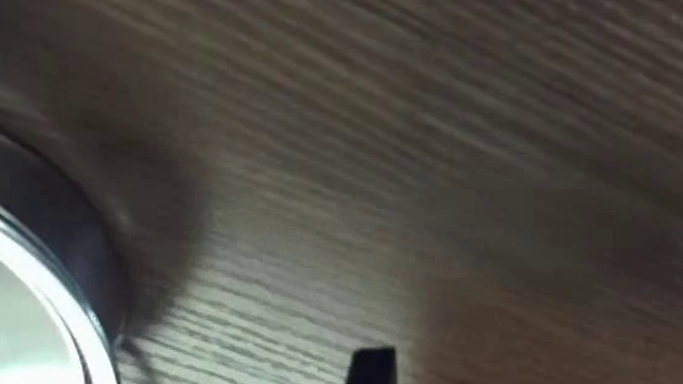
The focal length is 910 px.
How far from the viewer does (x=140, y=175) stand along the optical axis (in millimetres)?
218

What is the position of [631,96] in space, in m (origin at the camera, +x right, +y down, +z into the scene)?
(0.062, -0.021, 0.190)

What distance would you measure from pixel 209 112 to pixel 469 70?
5.8 centimetres

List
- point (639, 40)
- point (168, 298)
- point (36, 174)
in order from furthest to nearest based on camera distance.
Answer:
point (168, 298) → point (36, 174) → point (639, 40)

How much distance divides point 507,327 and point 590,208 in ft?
0.129

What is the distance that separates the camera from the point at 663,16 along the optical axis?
181mm

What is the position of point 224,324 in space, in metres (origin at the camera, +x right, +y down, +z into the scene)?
(-0.029, 0.034, 0.235)

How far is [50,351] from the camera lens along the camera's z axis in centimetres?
19.5

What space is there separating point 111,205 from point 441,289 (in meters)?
0.079

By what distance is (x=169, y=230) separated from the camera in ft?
0.733

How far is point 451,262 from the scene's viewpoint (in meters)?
0.216

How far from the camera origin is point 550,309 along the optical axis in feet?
0.713

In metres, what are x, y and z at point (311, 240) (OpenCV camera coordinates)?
(-0.007, 0.012, 0.219)

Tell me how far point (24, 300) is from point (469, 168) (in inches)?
3.75

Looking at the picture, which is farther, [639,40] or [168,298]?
[168,298]

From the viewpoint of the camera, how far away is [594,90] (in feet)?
0.626

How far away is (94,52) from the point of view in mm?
206

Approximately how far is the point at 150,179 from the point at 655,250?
118mm

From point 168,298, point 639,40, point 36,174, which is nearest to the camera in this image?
point 639,40

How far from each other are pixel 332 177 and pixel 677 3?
84mm

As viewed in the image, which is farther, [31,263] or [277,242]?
[277,242]

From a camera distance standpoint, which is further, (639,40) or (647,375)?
(647,375)

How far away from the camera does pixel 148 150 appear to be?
215 millimetres
